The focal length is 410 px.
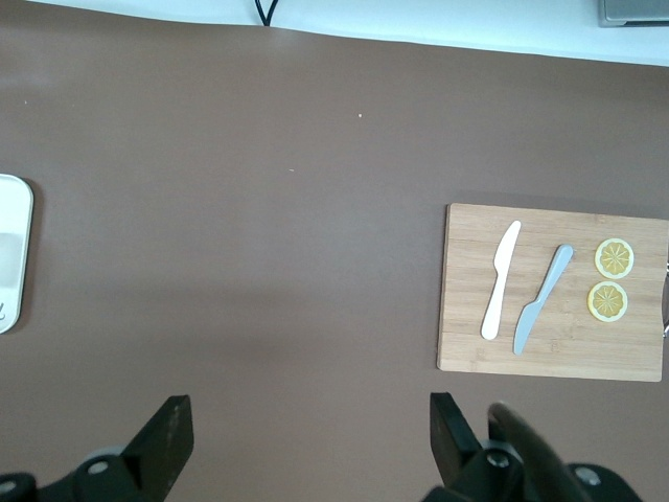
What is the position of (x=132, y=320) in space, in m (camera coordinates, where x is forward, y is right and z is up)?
(0.565, -0.287, -0.095)

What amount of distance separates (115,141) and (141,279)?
199mm

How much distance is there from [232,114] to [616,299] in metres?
0.616

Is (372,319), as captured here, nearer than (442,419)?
No

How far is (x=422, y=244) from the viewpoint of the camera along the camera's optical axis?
58.5 cm

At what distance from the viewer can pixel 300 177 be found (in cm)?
58.0

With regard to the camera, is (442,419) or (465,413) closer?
(442,419)

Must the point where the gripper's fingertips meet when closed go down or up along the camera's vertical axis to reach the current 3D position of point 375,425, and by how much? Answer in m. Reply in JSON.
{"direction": "down", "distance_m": 0.187}

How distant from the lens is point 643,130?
1.983 ft

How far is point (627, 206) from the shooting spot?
601 mm

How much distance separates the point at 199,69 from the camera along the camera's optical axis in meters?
0.576

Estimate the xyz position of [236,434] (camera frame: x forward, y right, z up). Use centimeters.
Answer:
(56.8, -14.1, -25.7)

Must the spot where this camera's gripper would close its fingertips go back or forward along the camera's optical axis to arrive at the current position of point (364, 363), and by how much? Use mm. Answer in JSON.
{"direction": "forward", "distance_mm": 414}

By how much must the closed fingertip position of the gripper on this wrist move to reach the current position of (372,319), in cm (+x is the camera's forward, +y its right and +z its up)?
(41.6, 6.2, -3.6)

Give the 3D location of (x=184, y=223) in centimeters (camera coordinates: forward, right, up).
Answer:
(57.1, -21.5, 4.2)

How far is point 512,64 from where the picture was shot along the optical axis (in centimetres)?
59.8

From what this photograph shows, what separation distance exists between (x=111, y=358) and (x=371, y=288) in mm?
379

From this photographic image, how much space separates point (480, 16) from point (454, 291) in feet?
1.349

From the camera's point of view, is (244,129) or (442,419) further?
(244,129)

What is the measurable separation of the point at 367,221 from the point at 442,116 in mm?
190

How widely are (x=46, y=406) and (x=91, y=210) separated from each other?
0.279 m

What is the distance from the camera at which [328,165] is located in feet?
1.909

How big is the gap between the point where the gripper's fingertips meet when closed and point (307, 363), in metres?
0.423

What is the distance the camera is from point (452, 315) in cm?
57.0

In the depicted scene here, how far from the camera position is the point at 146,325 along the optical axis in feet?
1.856
